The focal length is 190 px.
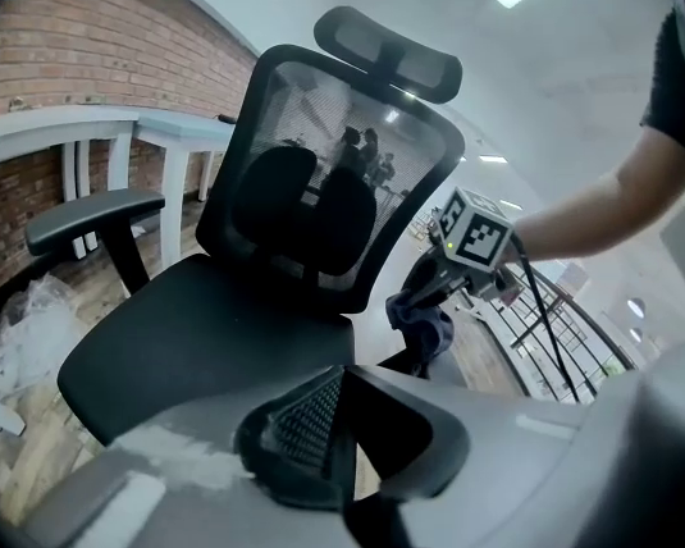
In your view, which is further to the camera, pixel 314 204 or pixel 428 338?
pixel 314 204

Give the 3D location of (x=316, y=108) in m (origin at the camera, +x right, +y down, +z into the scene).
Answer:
(-0.055, -0.360, 0.337)

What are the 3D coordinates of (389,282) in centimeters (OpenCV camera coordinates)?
(49.7, 8.9, 198.5)

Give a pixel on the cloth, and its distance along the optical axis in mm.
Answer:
(423, 320), 284 mm

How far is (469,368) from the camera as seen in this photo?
1354mm

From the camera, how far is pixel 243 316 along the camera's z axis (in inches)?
14.83

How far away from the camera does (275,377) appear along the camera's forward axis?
12.19 inches

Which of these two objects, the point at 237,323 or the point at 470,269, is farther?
the point at 237,323

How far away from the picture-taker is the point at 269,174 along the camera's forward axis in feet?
1.223

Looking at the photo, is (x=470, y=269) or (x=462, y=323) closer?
(x=470, y=269)

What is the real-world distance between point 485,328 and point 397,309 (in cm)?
262.4

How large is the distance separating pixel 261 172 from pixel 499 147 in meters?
3.109

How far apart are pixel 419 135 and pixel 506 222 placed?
12.51 inches

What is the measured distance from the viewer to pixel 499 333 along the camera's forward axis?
1962mm

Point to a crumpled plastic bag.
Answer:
[32,332]

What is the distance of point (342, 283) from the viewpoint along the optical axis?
477mm

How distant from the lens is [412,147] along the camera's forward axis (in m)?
0.375

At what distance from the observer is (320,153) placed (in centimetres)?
36.8

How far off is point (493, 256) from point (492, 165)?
489.3 centimetres
